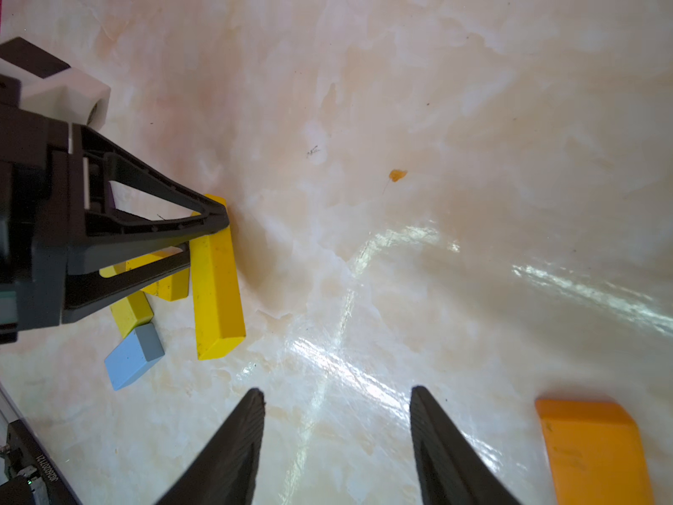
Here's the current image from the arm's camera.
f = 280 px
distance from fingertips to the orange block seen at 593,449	98 mm.
